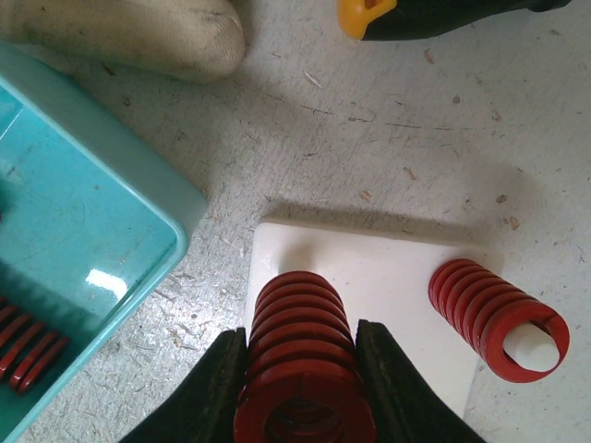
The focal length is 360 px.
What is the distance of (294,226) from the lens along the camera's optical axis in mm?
168

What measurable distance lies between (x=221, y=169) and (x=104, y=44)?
6.8cm

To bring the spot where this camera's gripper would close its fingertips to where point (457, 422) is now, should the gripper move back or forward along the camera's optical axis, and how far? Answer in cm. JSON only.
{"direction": "back", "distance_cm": 4.5}

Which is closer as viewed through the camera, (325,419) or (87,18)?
(325,419)

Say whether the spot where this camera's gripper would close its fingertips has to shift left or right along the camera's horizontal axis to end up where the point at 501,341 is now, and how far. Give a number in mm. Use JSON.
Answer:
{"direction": "right", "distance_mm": 71}

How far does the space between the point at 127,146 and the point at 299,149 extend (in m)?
0.07

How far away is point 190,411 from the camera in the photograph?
0.06m

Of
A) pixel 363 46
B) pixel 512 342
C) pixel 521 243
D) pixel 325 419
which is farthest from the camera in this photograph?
pixel 521 243

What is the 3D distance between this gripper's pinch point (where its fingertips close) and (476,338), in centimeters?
7.7

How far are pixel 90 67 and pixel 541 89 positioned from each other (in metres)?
0.21

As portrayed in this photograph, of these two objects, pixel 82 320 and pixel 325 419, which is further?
pixel 82 320

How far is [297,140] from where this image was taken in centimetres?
17.0

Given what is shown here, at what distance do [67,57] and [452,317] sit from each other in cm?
20.6

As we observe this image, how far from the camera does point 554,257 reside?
7.32 inches

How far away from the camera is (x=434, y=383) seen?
190 millimetres

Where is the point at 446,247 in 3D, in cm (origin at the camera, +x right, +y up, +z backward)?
(7.3, -1.3, -17.0)

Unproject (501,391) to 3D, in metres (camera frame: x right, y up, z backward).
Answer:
(0.119, -0.098, -0.201)

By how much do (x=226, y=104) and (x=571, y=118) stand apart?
0.17 meters

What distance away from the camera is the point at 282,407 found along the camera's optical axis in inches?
3.20

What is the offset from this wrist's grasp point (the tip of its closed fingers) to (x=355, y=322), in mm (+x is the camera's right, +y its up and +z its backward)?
(31, -19, -87)

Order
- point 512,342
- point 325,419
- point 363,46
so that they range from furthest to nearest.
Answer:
point 363,46 > point 512,342 > point 325,419

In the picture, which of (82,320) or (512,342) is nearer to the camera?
(512,342)

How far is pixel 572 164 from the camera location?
0.18 meters

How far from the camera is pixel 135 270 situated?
0.586 ft

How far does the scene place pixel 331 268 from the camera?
173 mm

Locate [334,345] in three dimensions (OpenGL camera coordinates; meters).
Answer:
(0.009, -0.028, -0.079)

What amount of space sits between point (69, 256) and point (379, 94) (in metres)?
0.17
